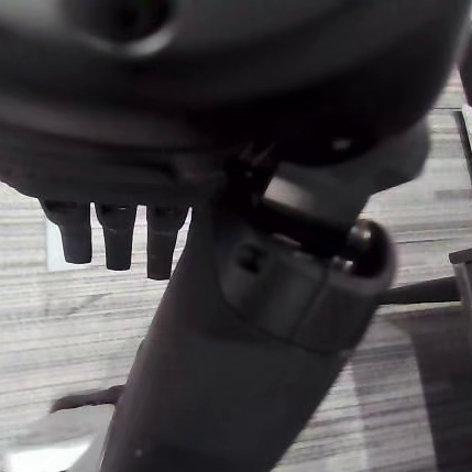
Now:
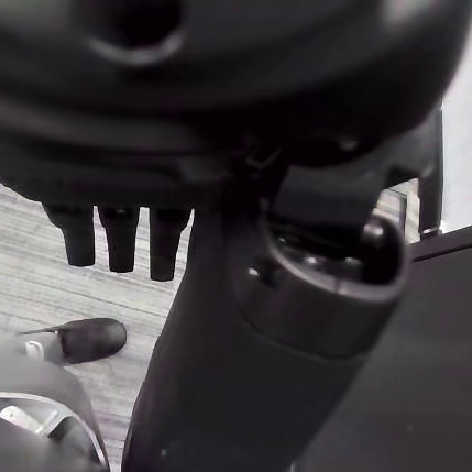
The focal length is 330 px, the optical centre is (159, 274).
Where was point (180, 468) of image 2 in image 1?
on the gripper
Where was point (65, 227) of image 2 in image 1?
on the gripper
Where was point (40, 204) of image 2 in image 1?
moved
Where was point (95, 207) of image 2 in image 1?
on the gripper
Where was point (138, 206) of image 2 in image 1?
on the gripper
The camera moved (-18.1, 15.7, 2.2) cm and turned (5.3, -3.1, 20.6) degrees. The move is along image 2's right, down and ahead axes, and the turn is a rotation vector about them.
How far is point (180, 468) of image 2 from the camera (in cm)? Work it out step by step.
Same point in image 1: it moves with the camera, so can't triangulate
Depth ≈ 9.6 cm
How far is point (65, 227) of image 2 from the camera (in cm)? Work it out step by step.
Same point in image 1: it moves with the camera, so can't triangulate
Depth ≈ 5.5 cm
